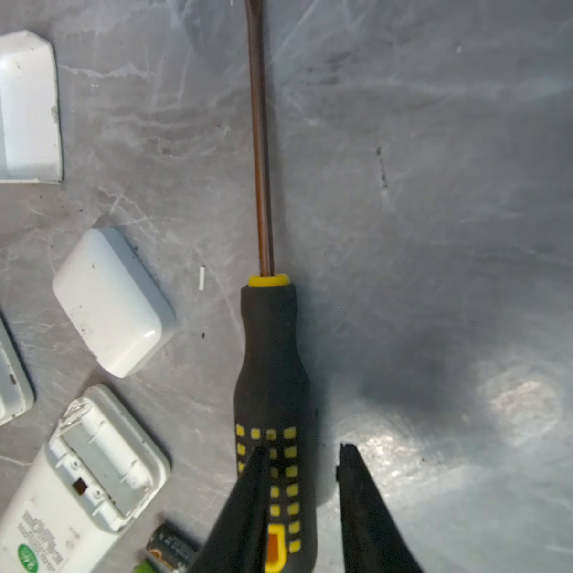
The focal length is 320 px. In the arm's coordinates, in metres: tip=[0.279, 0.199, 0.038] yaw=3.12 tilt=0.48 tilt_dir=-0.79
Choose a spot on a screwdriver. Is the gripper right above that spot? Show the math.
Screwdriver: pixel (274, 420)
Going straight down, the gripper lands at: (307, 447)
Offset right in the image: about -0.008 m
Offset up in the image: about 0.010 m
Image right, in the arm's axes = (cos(yaw), sin(yaw)) = (cos(3.12), sin(3.12)) = (-1.000, 0.022)
Image up, in the arm's axes = (-sin(yaw), cos(yaw)) = (-0.022, -1.000)
Move = offset right * image right + offset up * image up = -0.008 * (-1.000, 0.022) + 0.010 * (-0.022, -1.000) = (0.008, -0.010) m
New position = tip + move = (0.279, 0.199) + (0.008, -0.010) = (0.287, 0.189) m
Distance to move = sqrt(0.008^2 + (-0.010)^2) = 0.013 m
Lined up (within 0.02 m)? 0.013 < 0.02, so yes
